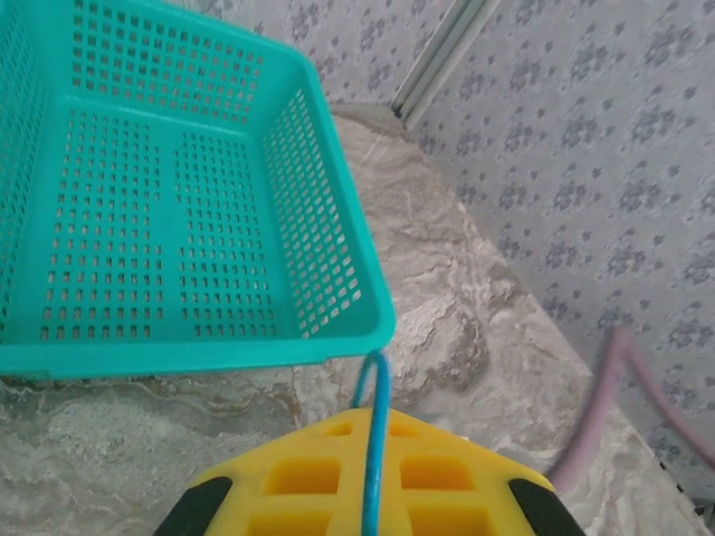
Operator: For the log: distance between point (520, 421) and point (446, 38)?
A. 7.4 cm
B. 14.5 cm
C. 28.5 cm
D. 55.9 cm
Robot: D. 55.9 cm
Operator: Find the distance between point (520, 421) and the camera.
A. 74.9 cm
B. 123.3 cm
C. 45.5 cm
D. 27.7 cm
Robot: C. 45.5 cm
Operator: What distance separates point (625, 195) from the camera?
A. 95.5 cm
B. 56.4 cm
Robot: B. 56.4 cm
Operator: How far is point (173, 192) away from point (370, 59)?
A. 26.1 cm
B. 38.3 cm
Robot: B. 38.3 cm
Operator: How far does point (625, 195) sit from point (28, 439)?
A. 258.1 cm
B. 32.6 cm
C. 65.0 cm
D. 129.5 cm
Robot: C. 65.0 cm
Operator: Work out how far point (446, 38) is from the camera's viewpoint.
A. 115.8 cm
B. 199.7 cm
C. 67.1 cm
D. 344.5 cm
Robot: C. 67.1 cm
Operator: Taking point (173, 192) as the closer one, how much farther is point (456, 227)?
A. 20.0 cm
B. 6.4 cm
C. 11.4 cm
D. 35.3 cm
Robot: A. 20.0 cm
